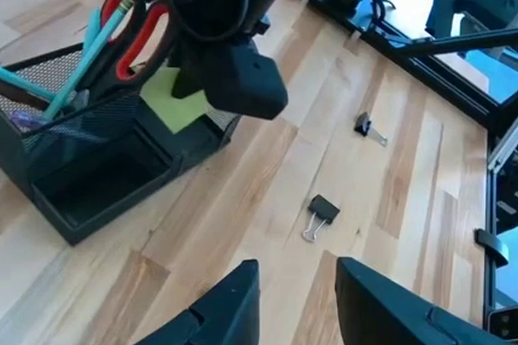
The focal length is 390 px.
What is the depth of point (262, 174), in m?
0.452
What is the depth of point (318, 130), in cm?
53.1
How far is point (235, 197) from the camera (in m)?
0.421
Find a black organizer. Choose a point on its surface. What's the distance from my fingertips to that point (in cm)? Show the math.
Where the fingertips would meet: pixel (300, 278), depth ~ 11.0 cm
Black organizer: pixel (88, 164), depth ~ 35.1 cm
Forward = object depth - fingertip depth = 35.1 - 11.0 = 24.1 cm
Right of the fingertips ~ -16.8 cm
Down from the fingertips ~ -6.1 cm
Total distance = sqrt(forward**2 + right**2 + down**2) = sqrt(24.1**2 + (-16.8)**2 + (-6.1)**2) = 30.0 cm
